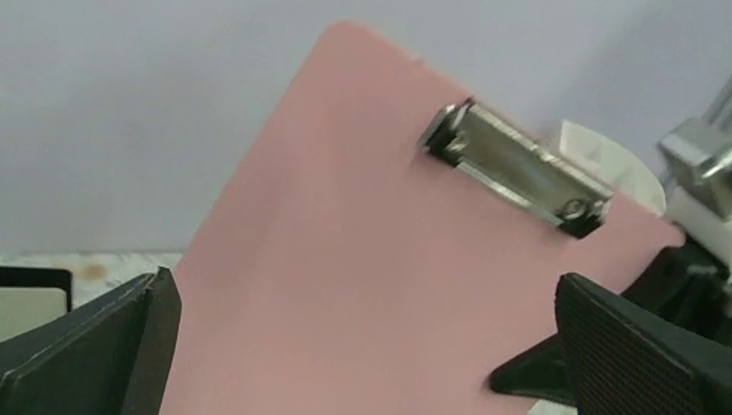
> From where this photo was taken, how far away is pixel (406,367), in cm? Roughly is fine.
About 34 cm.
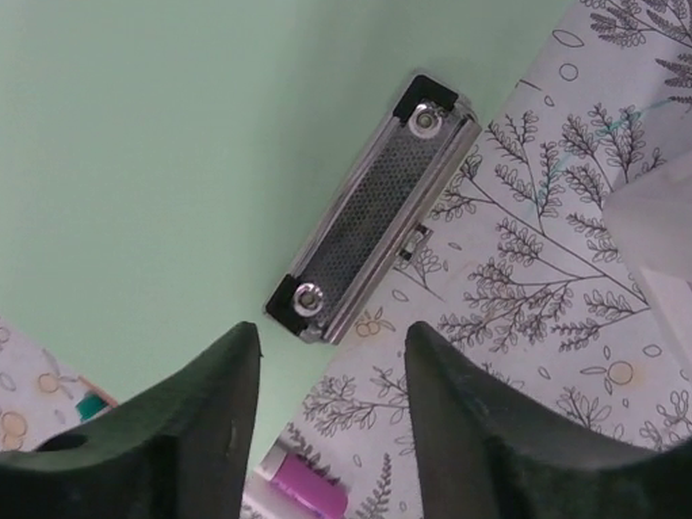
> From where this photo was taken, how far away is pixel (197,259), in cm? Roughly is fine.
About 22 cm.
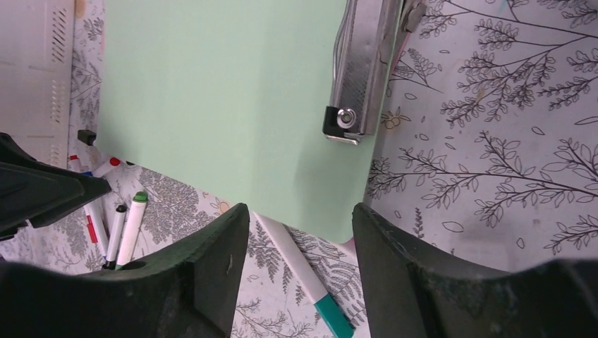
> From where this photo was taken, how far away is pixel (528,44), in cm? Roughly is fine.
About 14 cm.
